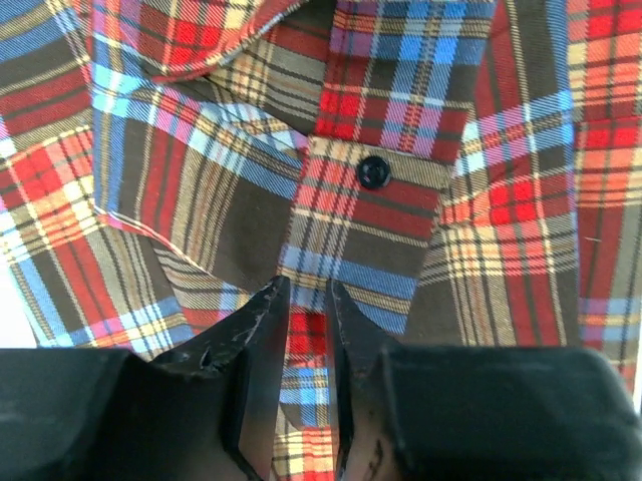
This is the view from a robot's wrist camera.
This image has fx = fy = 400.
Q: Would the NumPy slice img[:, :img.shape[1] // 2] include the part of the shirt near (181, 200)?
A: yes
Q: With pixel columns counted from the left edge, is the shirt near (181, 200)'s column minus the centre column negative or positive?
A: negative
